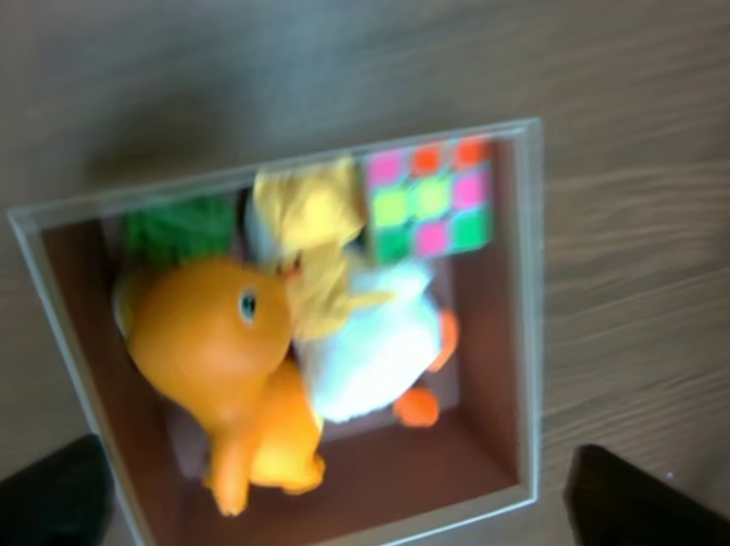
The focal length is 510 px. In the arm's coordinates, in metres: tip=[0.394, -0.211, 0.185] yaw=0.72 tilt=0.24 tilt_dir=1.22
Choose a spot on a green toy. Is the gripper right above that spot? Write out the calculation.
Green toy: at (176, 232)
Where the gripper would land: (272, 249)
Offset right in the image ~ -0.042 m
Offset up in the image ~ 0.010 m
Image right, in the arm's axes = (cos(yaw), sin(yaw)) = (cos(0.72), sin(0.72)) = (0.752, 0.659)
Image up, in the arm's axes = (-sin(yaw), cos(yaw)) = (-0.659, 0.752)
Move = offset right * image right + offset up * image up = -0.042 * (0.752, 0.659) + 0.010 * (-0.659, 0.752) = (-0.038, -0.020) m
Target = tip + move = (0.394, -0.211) + (-0.038, -0.020) = (0.356, -0.231) m
Distance to move = sqrt((-0.038)**2 + (-0.020)**2) = 0.043 m
Lined up (within 0.02 m)? 0.043 >= 0.02, so no
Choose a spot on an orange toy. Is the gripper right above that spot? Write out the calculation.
Orange toy: at (210, 332)
Where the gripper would land: (272, 249)
Offset right in the image ~ -0.028 m
Offset up in the image ~ -0.020 m
Image right, in the arm's axes = (cos(yaw), sin(yaw)) = (cos(0.72), sin(0.72)) = (0.752, 0.659)
Image up, in the arm's axes = (-sin(yaw), cos(yaw)) = (-0.659, 0.752)
Move = offset right * image right + offset up * image up = -0.028 * (0.752, 0.659) + (-0.020) * (-0.659, 0.752) = (-0.008, -0.033) m
Target = tip + move = (0.394, -0.211) + (-0.008, -0.033) = (0.386, -0.244) m
Distance to move = sqrt((-0.008)**2 + (-0.033)**2) = 0.034 m
Lined up (within 0.02 m)? 0.034 >= 0.02, so no
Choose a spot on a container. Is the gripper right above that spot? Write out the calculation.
Container: at (414, 481)
Where the gripper would land: (272, 249)
Offset right in the image ~ 0.073 m
Offset up in the image ~ -0.137 m
Image right, in the arm's axes = (cos(yaw), sin(yaw)) = (cos(0.72), sin(0.72)) = (0.752, 0.659)
Image up, in the arm's axes = (-sin(yaw), cos(yaw)) = (-0.659, 0.752)
Move = offset right * image right + offset up * image up = 0.073 * (0.752, 0.659) + (-0.137) * (-0.659, 0.752) = (0.145, -0.055) m
Target = tip + move = (0.394, -0.211) + (0.145, -0.055) = (0.539, -0.266) m
Distance to move = sqrt(0.145**2 + (-0.055)**2) = 0.155 m
Lined up (within 0.02 m)? 0.155 >= 0.02, so no
